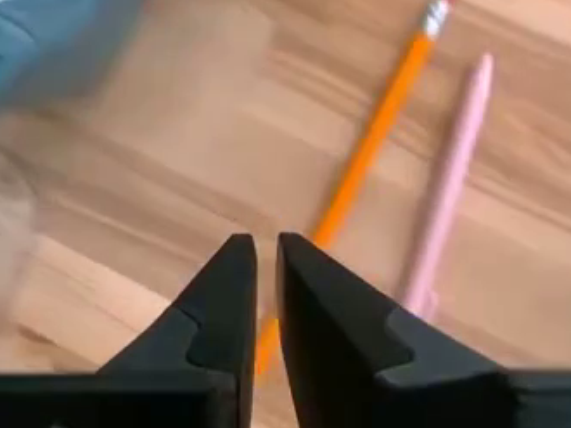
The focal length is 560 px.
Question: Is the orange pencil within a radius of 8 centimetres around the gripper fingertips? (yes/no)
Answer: No.

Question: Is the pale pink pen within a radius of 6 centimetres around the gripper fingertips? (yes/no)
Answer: No.

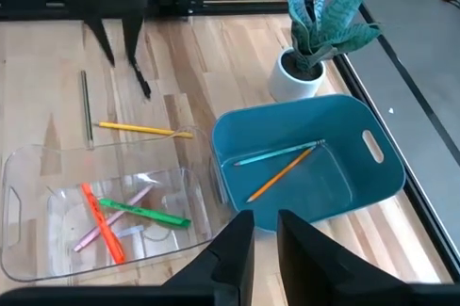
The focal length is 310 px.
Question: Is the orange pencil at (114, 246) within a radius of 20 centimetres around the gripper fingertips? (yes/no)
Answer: No.

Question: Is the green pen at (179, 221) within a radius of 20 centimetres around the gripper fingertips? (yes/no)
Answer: No.

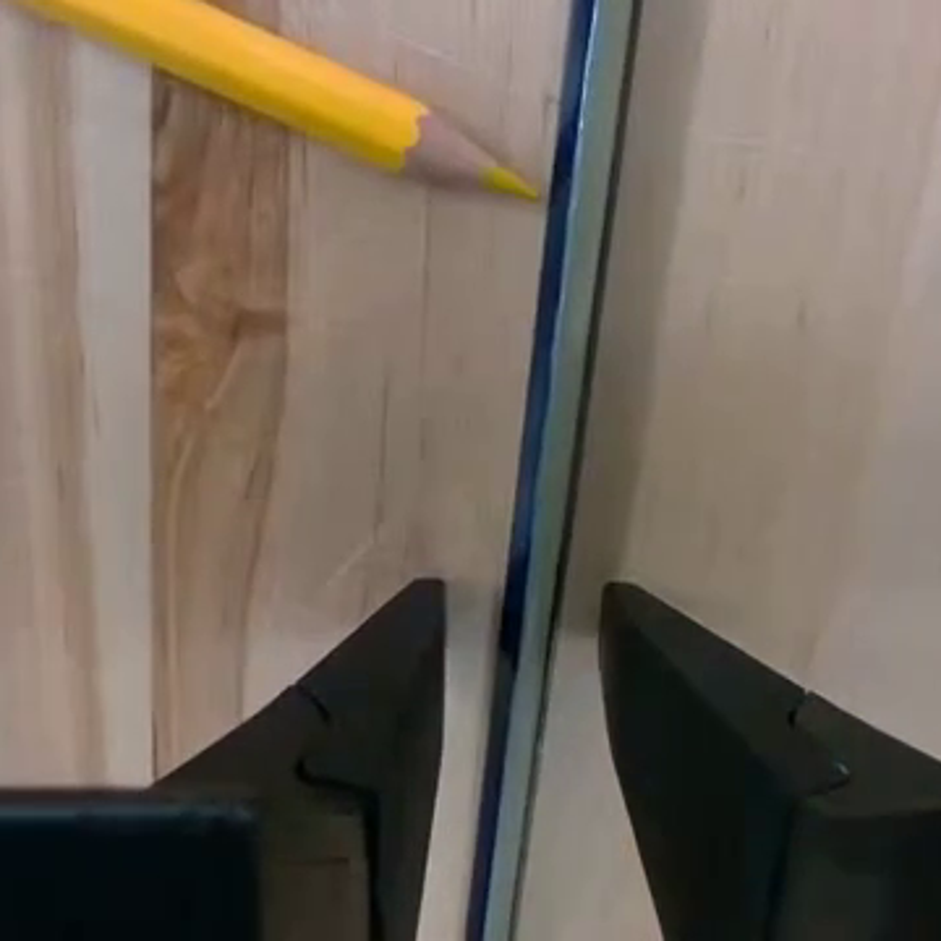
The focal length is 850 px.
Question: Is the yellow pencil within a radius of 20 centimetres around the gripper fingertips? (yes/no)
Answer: Yes.

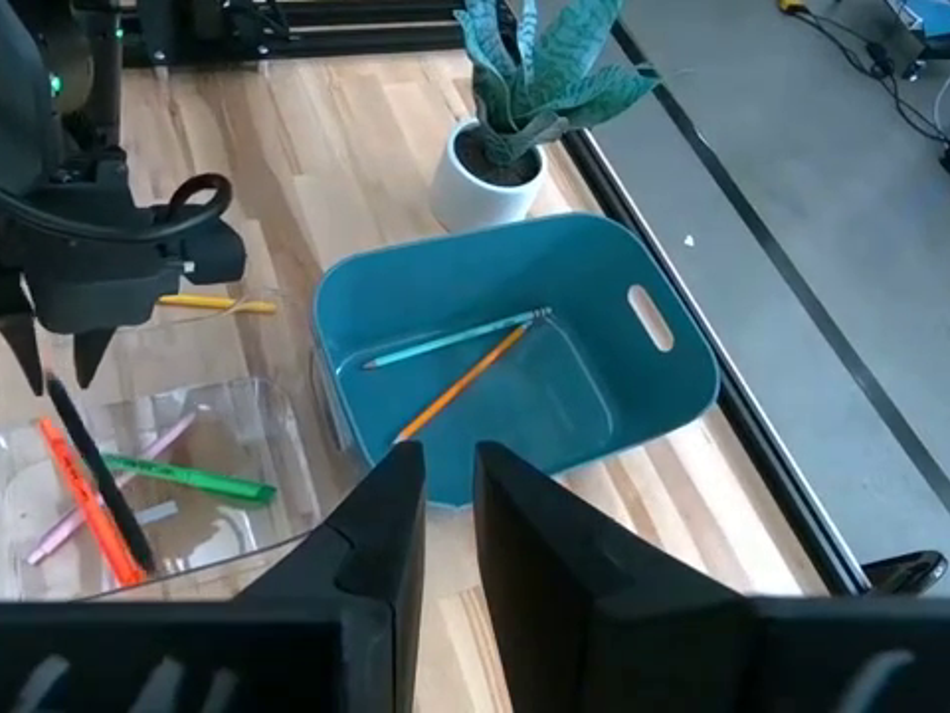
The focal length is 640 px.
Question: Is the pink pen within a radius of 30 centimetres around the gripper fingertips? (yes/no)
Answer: No.

